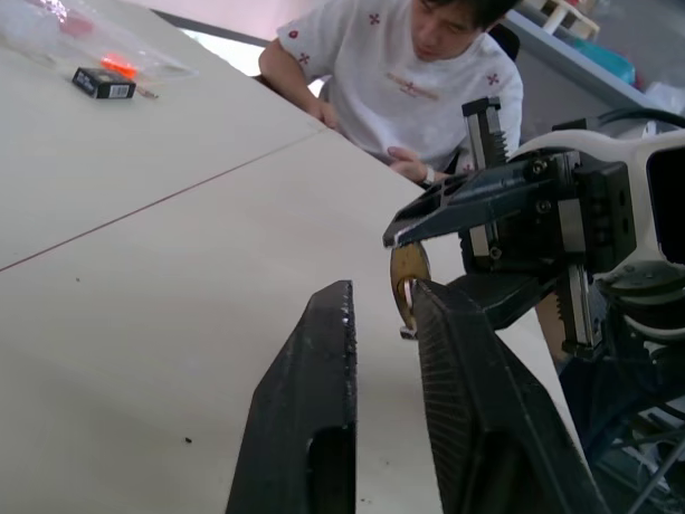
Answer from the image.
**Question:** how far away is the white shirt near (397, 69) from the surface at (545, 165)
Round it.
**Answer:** 88 cm.

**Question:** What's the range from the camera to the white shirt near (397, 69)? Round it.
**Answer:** 94 cm.

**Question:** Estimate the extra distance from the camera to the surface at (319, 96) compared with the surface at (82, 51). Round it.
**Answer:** 60 cm.

